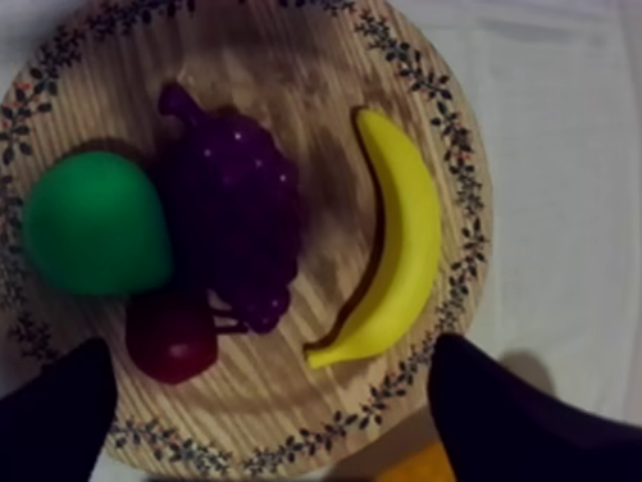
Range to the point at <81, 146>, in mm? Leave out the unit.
225
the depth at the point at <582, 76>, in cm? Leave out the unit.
35.5
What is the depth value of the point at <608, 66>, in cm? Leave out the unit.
36.8
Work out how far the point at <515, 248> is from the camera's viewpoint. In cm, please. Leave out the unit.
34.4
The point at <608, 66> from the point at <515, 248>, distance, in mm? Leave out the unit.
196
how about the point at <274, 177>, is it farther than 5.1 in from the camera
Yes
